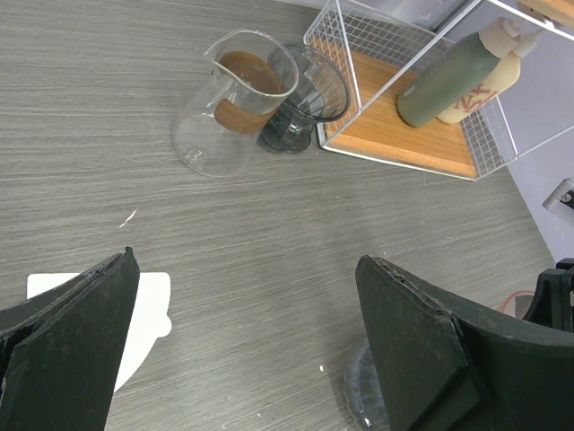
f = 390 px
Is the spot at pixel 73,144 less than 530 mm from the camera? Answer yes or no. Yes.
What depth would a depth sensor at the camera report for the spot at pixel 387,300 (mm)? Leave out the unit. 120
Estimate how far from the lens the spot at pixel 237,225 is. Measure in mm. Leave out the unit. 410
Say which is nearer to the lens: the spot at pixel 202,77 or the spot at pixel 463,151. spot at pixel 202,77
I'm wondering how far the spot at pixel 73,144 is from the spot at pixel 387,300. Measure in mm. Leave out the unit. 345
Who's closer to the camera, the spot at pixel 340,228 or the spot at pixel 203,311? spot at pixel 203,311
